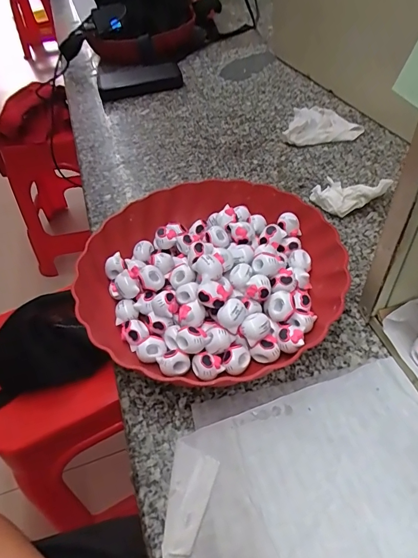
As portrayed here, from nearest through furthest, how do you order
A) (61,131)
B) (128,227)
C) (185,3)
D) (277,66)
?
(128,227) → (277,66) → (185,3) → (61,131)

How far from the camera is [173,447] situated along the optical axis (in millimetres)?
299

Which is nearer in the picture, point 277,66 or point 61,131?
point 277,66

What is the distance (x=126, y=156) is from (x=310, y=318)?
421 mm

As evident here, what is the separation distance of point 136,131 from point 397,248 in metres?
0.533

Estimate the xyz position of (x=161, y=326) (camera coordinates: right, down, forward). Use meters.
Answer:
(-0.043, 0.043, 0.354)

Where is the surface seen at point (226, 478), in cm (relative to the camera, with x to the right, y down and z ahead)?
(1.2, 14.0, 27.6)

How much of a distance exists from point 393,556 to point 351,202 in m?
0.341

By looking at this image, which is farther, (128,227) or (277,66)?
(277,66)

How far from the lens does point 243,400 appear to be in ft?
1.041

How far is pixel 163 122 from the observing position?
2.256 feet

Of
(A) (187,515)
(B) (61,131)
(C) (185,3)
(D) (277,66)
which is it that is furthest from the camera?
(B) (61,131)

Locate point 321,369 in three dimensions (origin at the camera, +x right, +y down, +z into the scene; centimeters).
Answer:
(9.5, 7.7, 33.3)

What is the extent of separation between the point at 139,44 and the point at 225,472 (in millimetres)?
873

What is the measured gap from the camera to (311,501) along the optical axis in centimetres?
26.5

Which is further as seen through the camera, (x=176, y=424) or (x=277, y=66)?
(x=277, y=66)

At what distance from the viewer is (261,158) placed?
0.574 metres

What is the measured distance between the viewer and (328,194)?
18.55 inches

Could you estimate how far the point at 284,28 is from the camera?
2.818 feet

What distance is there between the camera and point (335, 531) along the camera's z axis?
252 millimetres

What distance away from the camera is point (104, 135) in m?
0.673

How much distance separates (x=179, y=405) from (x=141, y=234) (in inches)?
7.59

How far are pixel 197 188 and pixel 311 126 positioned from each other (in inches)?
10.51
